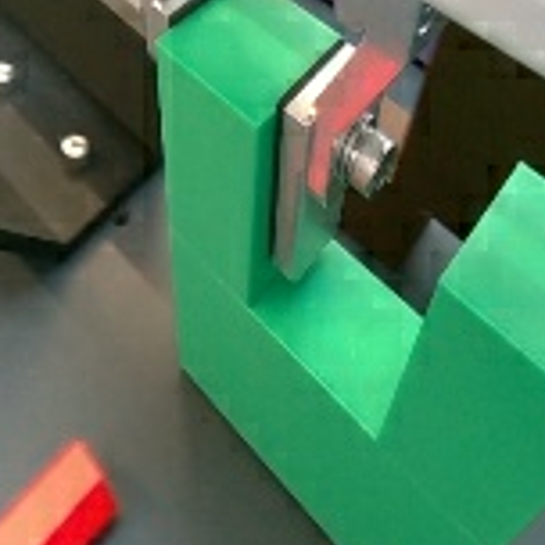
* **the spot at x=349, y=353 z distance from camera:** 0.149 m
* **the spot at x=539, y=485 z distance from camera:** 0.107 m
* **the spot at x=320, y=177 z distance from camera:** 0.123 m
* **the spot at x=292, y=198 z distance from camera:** 0.130 m
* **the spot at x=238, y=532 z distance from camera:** 0.176 m
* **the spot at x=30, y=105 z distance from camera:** 0.240 m
